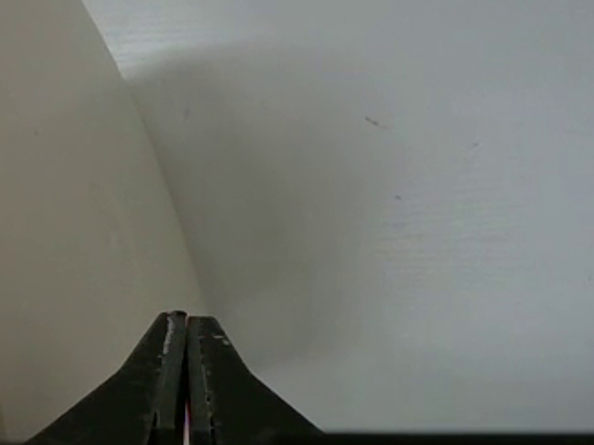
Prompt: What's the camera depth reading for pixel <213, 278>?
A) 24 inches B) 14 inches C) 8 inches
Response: B

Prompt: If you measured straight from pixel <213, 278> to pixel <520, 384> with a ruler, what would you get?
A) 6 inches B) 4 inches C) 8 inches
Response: A

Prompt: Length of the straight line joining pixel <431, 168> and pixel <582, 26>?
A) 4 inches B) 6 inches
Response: A

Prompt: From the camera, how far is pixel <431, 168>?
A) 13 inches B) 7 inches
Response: A

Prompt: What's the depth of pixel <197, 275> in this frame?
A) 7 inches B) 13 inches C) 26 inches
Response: B

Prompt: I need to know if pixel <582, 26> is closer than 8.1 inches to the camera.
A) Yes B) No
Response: B

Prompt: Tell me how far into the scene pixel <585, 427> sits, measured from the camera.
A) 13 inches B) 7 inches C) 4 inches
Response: A

